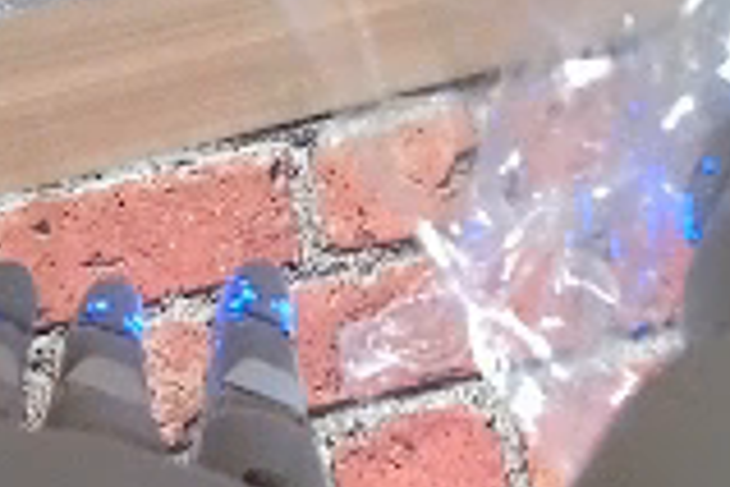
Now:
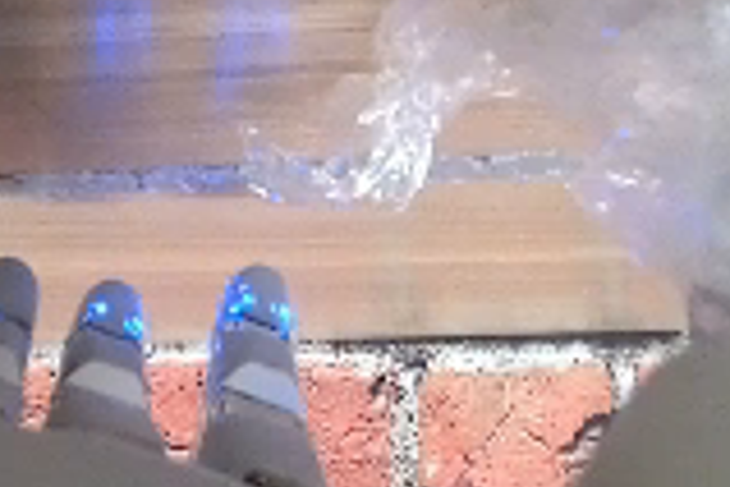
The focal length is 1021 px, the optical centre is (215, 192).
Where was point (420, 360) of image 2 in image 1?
[308, 138]
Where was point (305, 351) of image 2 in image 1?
[209, 152]
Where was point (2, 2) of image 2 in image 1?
out of view
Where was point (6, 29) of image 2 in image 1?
out of view
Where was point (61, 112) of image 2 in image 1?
out of view
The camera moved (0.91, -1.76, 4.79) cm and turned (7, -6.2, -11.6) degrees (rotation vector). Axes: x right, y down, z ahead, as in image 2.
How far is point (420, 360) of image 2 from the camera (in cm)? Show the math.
In image 1: (308, 138)
Lens distortion: small, but non-square pixels can throw off triangulation
Depth by eye ≈ 46.3 cm
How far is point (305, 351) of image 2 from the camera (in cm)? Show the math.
In image 1: (209, 152)
Lens distortion: small, but non-square pixels can throw off triangulation
Depth by eye ≈ 46.7 cm
